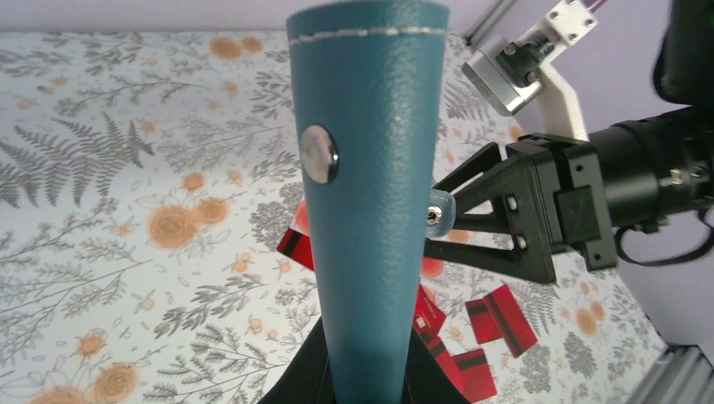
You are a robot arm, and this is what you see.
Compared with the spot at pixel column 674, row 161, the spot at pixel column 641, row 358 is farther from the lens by 15 inches.
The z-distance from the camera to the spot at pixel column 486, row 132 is 26 inches.
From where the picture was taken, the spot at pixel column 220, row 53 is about 19 inches away.
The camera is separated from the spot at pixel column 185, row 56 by 18 inches.
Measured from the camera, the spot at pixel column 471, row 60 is 8 inches away.
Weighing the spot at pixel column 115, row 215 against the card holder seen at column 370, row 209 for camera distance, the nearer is the card holder seen at column 370, row 209.
